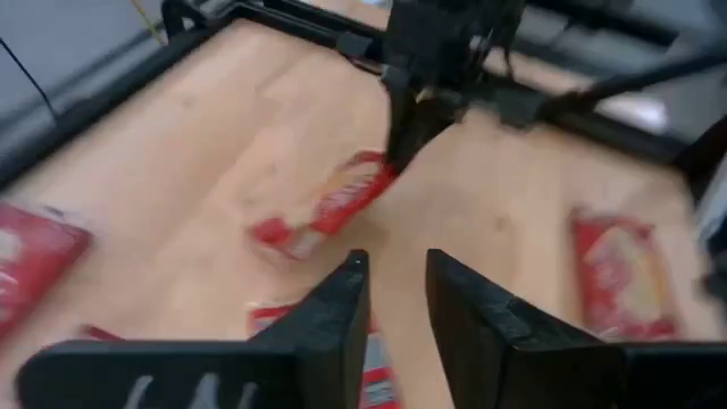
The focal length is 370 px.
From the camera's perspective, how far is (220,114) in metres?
0.448

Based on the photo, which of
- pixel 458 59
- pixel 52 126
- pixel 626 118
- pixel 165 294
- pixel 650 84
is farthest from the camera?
pixel 626 118

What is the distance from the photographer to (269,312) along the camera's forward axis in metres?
0.310

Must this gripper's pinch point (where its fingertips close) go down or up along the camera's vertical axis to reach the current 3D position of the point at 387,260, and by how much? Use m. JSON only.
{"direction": "down", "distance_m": 0.033}

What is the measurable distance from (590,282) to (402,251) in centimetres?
19.8

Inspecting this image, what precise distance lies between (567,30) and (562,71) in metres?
0.182

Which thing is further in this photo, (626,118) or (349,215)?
(626,118)

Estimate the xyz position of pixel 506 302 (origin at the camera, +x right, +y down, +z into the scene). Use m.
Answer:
(0.027, 0.019, 0.072)

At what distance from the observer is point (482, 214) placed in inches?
16.77

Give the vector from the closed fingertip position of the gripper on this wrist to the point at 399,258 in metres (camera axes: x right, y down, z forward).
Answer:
(0.023, 0.032, 0.263)

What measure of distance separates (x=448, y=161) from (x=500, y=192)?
2.93 inches

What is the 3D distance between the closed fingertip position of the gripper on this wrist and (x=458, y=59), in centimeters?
22.3

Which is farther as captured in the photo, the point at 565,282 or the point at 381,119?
the point at 381,119

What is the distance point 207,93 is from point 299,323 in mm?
474

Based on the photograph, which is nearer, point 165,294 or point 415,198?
point 165,294

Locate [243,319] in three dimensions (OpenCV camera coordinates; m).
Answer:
(-0.104, 0.094, 0.310)

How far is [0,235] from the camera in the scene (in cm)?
30.3

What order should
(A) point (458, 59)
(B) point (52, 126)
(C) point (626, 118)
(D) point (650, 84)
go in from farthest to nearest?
(C) point (626, 118) > (D) point (650, 84) > (B) point (52, 126) > (A) point (458, 59)

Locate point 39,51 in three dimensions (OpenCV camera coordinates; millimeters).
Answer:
(-1475, -706, 1643)

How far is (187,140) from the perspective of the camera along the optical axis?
415mm

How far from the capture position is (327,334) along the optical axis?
0.199ft

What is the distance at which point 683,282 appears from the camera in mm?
418

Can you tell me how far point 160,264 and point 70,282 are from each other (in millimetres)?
68

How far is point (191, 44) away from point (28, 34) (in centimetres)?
187.9

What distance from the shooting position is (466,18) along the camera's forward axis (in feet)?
0.798

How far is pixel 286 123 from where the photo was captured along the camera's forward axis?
0.459 metres

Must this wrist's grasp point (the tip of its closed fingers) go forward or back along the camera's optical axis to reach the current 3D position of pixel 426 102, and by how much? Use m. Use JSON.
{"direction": "forward", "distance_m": 0.197}
